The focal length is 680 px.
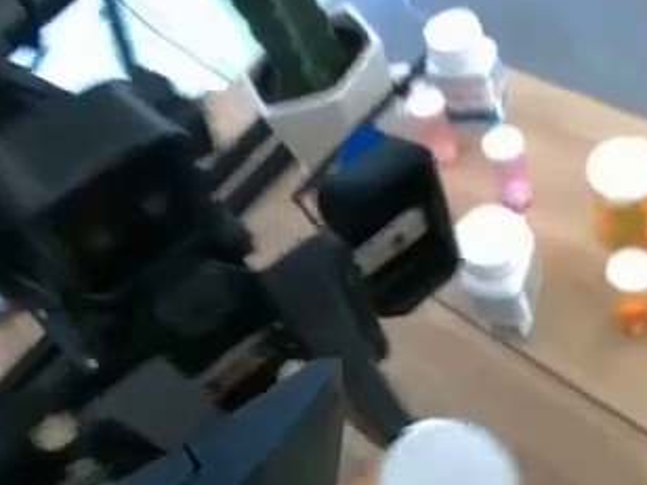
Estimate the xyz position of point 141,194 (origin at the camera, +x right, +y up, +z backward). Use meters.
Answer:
(-0.048, 0.013, -0.197)

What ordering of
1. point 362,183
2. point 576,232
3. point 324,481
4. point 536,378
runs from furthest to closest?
1. point 536,378
2. point 576,232
3. point 362,183
4. point 324,481

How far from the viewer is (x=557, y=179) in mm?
464

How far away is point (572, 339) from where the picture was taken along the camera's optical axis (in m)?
0.40

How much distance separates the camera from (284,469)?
7.8cm

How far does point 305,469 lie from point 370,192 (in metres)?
0.14

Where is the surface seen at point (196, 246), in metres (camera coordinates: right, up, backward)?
(-0.036, -0.001, -0.209)

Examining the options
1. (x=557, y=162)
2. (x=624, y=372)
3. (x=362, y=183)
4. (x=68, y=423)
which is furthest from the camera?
(x=557, y=162)

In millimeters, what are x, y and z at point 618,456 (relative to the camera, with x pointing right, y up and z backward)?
(224, -163, -483)

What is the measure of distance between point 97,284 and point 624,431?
0.43 metres

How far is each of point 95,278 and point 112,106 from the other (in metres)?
0.05

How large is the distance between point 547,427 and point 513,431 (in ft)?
0.09

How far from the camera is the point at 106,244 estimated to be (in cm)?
19.6

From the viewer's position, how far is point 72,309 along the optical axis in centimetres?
19.8

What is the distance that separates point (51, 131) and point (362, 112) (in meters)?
0.47

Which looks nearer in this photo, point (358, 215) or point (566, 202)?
point (358, 215)

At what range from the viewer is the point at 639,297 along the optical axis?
0.34 metres

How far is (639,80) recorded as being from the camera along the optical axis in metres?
1.73

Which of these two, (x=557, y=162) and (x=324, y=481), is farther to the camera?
(x=557, y=162)

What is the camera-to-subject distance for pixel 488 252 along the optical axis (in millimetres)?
358

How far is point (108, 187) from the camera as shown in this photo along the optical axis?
0.19 metres

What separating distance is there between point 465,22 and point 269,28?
0.21 m

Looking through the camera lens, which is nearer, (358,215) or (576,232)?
(358,215)
